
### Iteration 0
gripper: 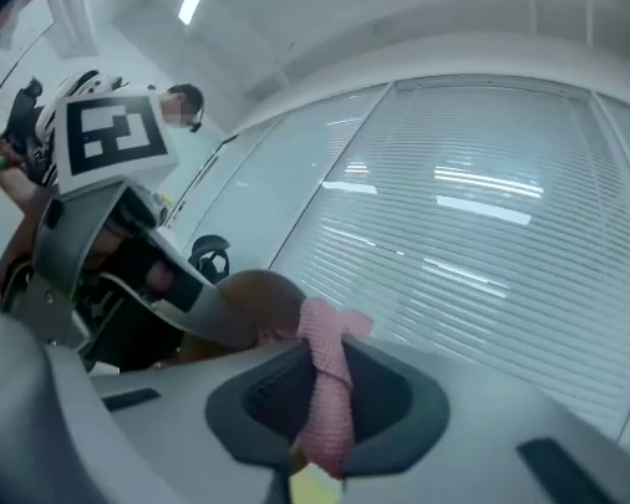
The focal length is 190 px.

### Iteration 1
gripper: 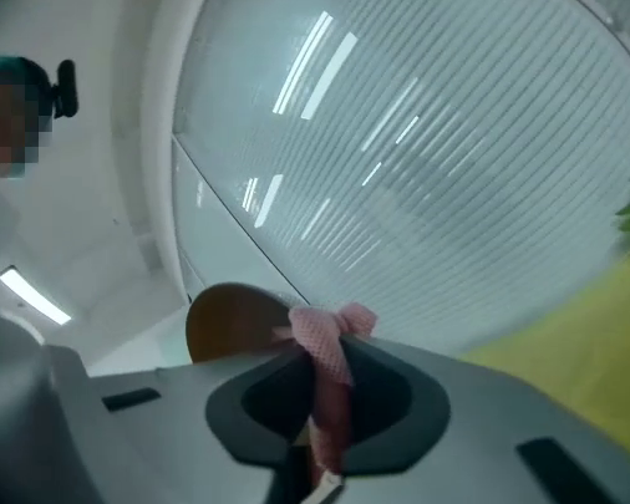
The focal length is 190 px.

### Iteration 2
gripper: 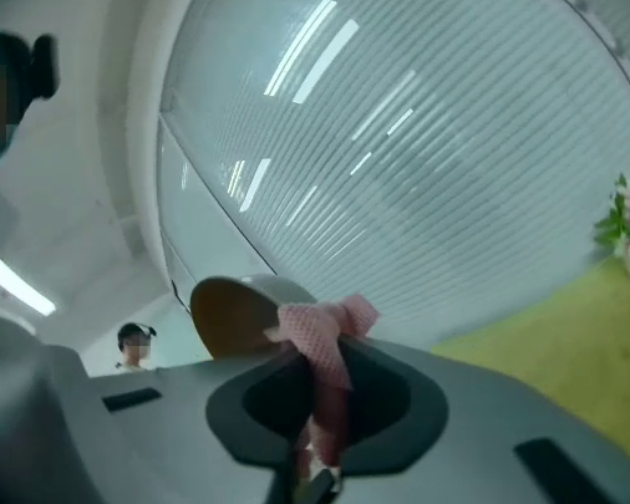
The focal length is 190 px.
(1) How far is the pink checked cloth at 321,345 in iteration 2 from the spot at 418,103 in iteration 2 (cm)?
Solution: Best guess: 39.4 centimeters.
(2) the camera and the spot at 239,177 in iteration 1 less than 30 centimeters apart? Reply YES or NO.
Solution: NO
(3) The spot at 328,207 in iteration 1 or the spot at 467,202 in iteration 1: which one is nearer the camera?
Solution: The spot at 467,202 in iteration 1, by the look of it.
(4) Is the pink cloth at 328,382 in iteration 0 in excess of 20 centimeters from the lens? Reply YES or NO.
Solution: NO
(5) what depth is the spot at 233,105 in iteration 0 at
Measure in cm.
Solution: Depth: 229.7 centimeters.
